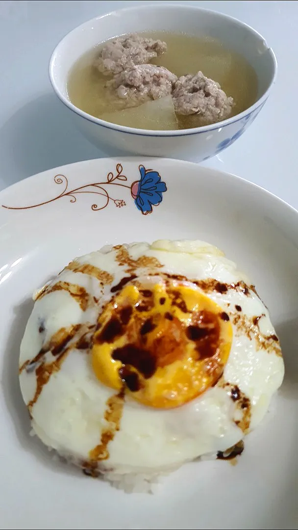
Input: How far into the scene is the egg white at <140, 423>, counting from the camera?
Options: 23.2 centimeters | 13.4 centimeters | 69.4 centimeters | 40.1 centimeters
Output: 23.2 centimeters
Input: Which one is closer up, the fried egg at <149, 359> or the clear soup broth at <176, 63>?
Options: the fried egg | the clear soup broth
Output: the fried egg
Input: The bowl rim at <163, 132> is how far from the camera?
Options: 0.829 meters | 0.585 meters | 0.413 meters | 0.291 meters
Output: 0.291 meters
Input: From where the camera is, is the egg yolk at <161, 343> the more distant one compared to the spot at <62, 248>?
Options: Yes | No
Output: No
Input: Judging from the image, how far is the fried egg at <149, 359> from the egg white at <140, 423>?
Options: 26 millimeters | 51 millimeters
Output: 26 millimeters
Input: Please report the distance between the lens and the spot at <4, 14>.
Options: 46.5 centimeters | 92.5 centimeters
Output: 46.5 centimeters
